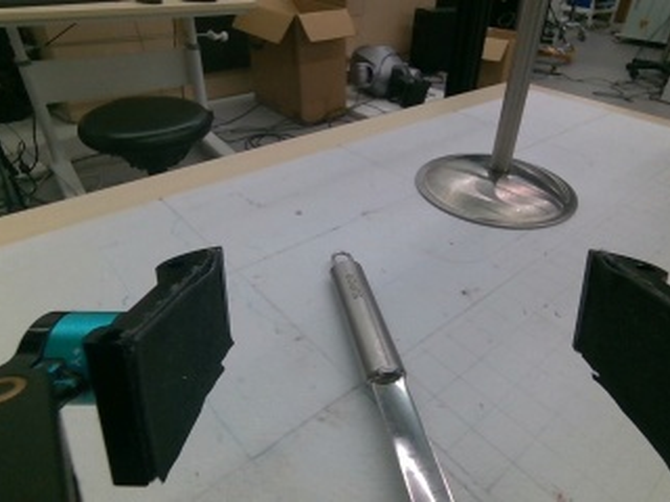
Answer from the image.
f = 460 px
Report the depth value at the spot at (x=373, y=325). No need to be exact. 10 inches.
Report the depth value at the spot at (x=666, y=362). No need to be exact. 3 inches.
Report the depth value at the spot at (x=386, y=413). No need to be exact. 8 inches.
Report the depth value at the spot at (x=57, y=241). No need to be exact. 14 inches.
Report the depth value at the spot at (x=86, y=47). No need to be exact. 79 inches.
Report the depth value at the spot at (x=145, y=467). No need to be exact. 3 inches.
